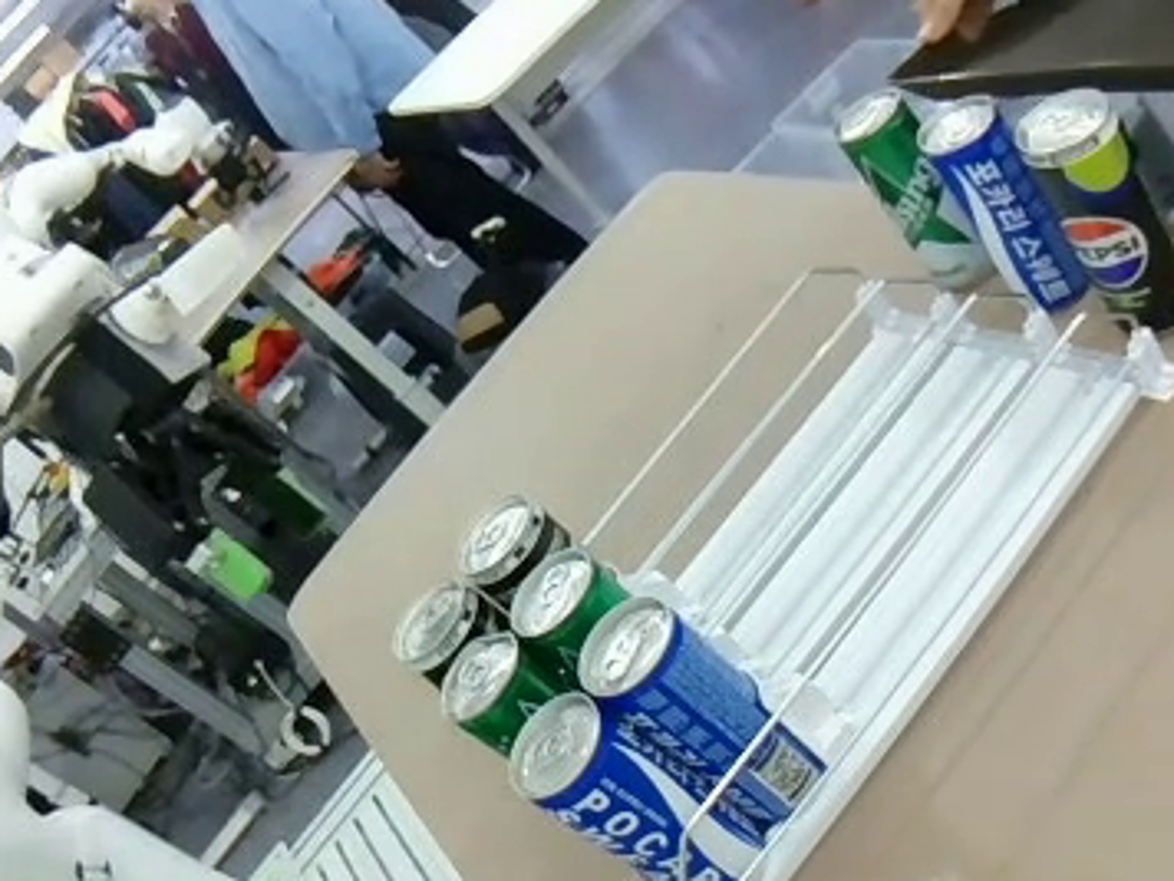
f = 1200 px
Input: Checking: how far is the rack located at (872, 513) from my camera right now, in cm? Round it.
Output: Estimated at 68 centimetres.
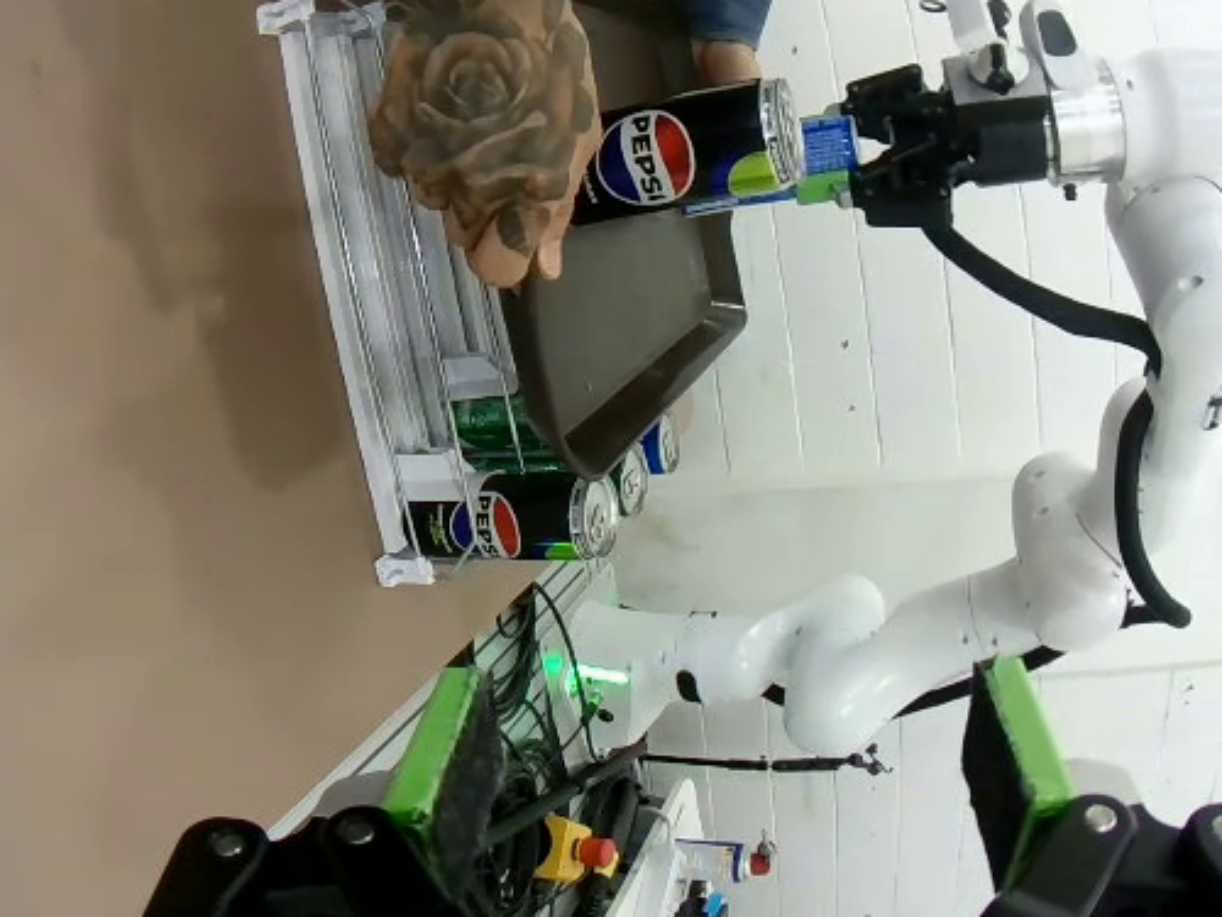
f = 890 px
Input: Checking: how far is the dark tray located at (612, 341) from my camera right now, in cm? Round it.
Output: Estimated at 58 centimetres.
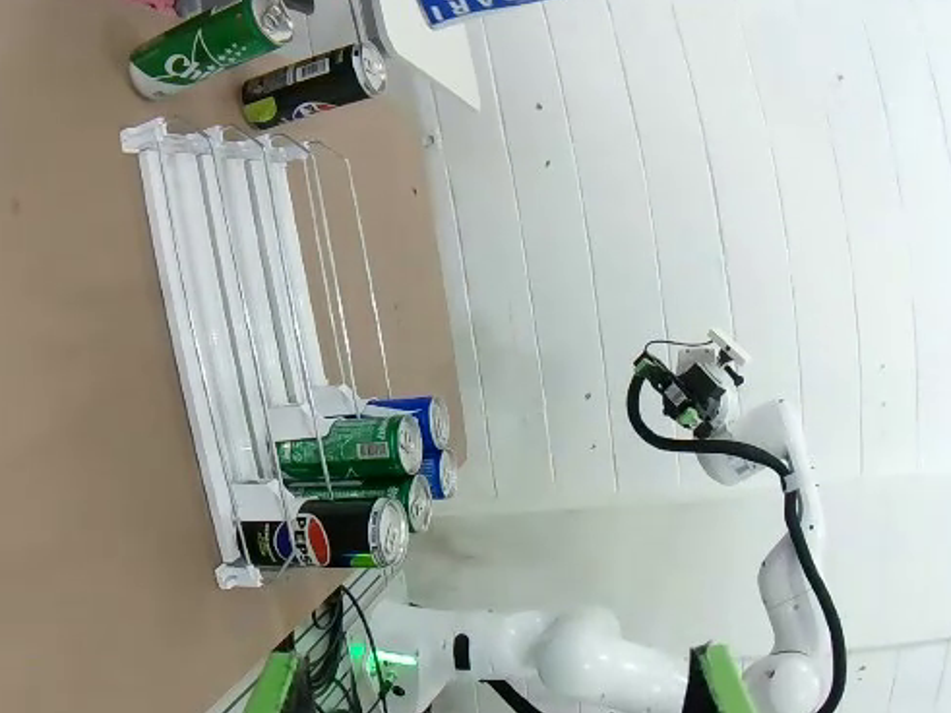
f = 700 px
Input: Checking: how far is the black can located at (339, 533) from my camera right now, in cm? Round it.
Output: Estimated at 53 centimetres.
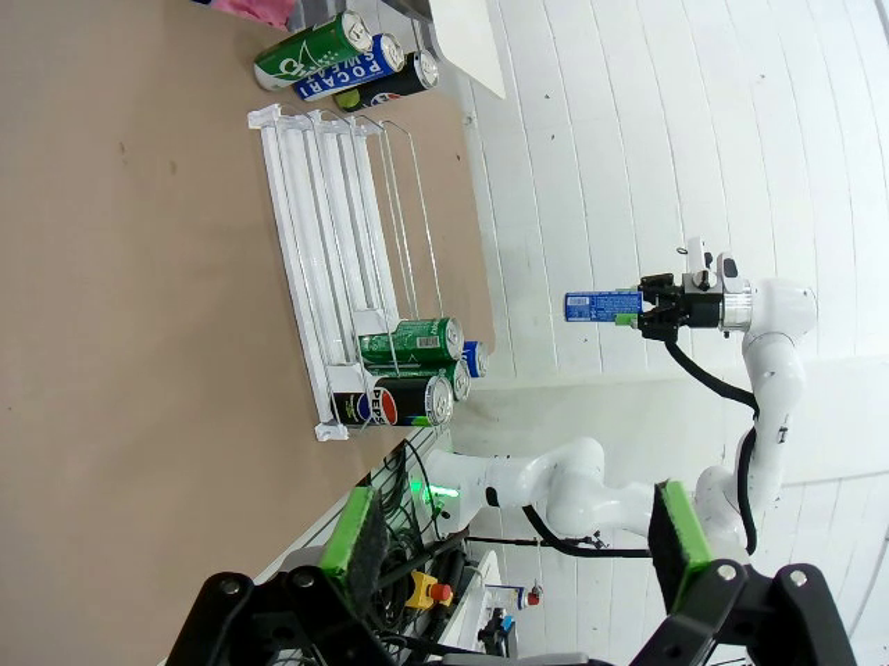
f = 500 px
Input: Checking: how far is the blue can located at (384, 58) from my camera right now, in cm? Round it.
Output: Estimated at 53 centimetres.
